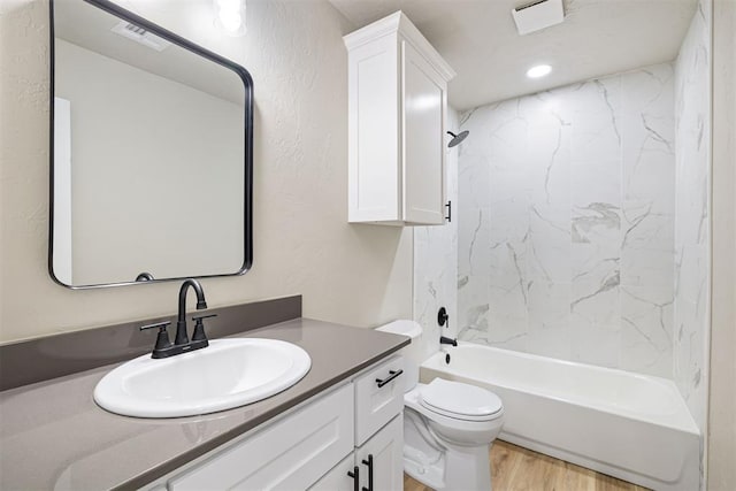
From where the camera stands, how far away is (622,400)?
2277 millimetres

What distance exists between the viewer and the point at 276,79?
1.39m

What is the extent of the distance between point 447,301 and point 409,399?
1.22m

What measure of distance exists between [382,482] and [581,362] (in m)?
2.08

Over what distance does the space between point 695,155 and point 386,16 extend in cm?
168

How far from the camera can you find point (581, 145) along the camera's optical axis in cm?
250

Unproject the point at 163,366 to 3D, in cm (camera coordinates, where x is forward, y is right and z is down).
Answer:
(88, -52, 31)

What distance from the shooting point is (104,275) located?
92cm

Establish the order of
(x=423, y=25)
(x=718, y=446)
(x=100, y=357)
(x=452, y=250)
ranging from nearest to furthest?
(x=100, y=357)
(x=718, y=446)
(x=423, y=25)
(x=452, y=250)

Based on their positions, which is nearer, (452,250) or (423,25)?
(423,25)

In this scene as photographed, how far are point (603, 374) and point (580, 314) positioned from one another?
41 cm

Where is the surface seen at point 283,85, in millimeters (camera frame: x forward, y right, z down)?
(1414, -347, -657)

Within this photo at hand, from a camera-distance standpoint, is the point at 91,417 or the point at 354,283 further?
the point at 354,283

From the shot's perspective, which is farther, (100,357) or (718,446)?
(718,446)

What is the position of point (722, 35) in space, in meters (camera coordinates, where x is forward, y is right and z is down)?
(1.36, 1.41, -0.83)

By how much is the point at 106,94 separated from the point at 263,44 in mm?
628

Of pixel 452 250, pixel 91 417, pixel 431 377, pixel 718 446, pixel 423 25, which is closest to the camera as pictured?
pixel 91 417

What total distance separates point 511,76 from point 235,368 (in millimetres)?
2501

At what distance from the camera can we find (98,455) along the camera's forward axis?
0.52 m

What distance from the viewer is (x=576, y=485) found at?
1799 millimetres

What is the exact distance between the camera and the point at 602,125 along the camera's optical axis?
7.97 ft

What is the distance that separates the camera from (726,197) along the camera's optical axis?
1356 mm

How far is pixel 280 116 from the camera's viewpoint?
1.40m
